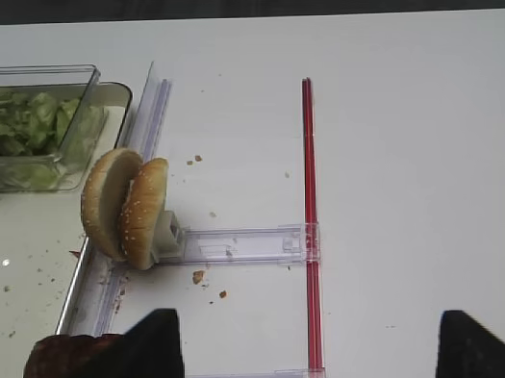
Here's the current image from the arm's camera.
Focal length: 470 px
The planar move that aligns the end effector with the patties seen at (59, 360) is 15.3 cm left and 11.4 cm down.
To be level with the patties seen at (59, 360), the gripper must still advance 13.9 cm.
